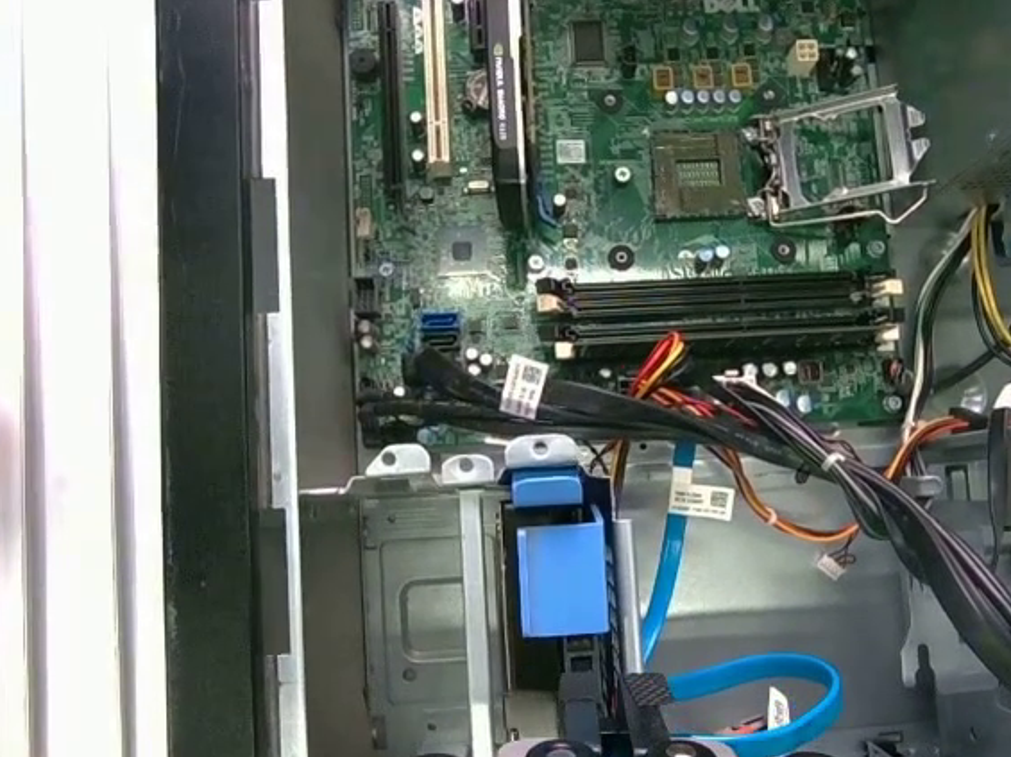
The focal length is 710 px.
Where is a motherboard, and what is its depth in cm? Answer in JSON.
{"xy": [586, 179], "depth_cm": 32.4}
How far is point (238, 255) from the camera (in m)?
0.156
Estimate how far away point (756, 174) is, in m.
0.328
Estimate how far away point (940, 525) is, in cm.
24.0
